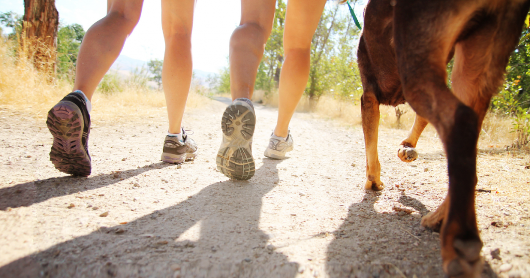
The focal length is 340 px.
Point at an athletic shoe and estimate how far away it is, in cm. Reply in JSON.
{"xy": [70, 135], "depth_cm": 94.1}
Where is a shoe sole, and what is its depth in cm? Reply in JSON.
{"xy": [237, 142], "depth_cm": 101.3}
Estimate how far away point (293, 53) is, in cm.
150.0
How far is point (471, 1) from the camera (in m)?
0.668
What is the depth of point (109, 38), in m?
1.078
